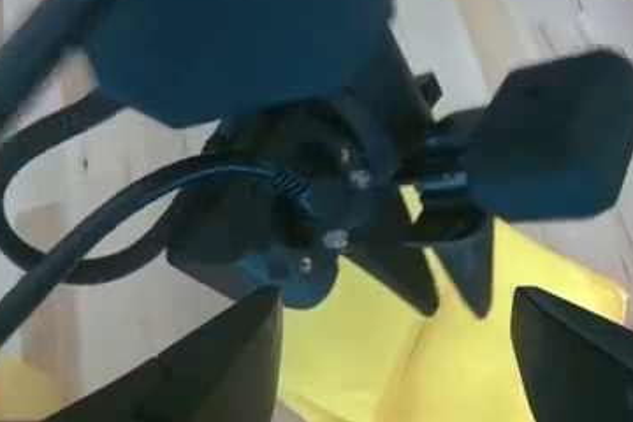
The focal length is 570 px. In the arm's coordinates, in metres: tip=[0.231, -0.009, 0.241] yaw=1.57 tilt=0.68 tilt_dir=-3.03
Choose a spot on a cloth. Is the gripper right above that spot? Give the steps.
Cloth: at (398, 382)
Going straight down, the gripper lands at: (397, 370)
Offset right in the picture ≈ 0.000 m
Offset up in the picture ≈ -0.007 m
Picture right, in the arm's axes = (cos(yaw), sin(yaw)) = (cos(1.57), sin(1.57)) = (0.001, 1.000)
Picture up, in the arm's axes = (-sin(yaw), cos(yaw)) = (-1.000, 0.001)
Move = offset right × picture right + offset up × picture up = 0.000 × (0.001, 1.000) + (-0.007) × (-1.000, 0.001) = (0.007, 0.000) m
Target = tip + move = (0.231, -0.009) + (0.007, 0.000) = (0.238, -0.009) m
Distance to move = √(0.007² + 0.000²) = 0.007 m
Lined up (within 0.02 m)? 0.007 < 0.02, so yes
